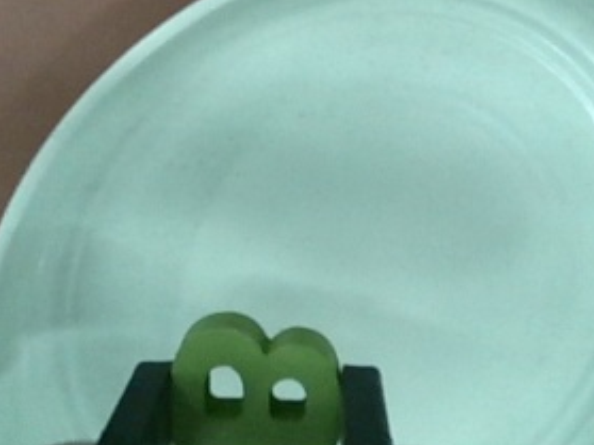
Operator: The spot at x=160, y=343 vs the spot at x=567, y=441, which is nearer the lens?
Robot: the spot at x=160, y=343
Operator: Compute the depth of the spot at x=316, y=194 in camera coordinates. Measure in centimetres.
Robot: 20.4 cm
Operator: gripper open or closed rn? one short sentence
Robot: It looks closed around an object.
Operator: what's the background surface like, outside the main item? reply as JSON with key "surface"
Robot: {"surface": "plain brown surface"}
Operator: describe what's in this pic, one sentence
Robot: Two dark gripper fingers hold a green B-shaped piece over a pale mint-green plate, with a brown surface showing in the top left corner.
Operator: How far away does the green plate @ x=473, y=158 sit from the point where this was shot? Measure in centimetres.
Robot: 21.2 cm
Operator: Estimate how far from the lens the spot at x=216, y=169 is. Measure in centimetres.
Robot: 19.3 cm
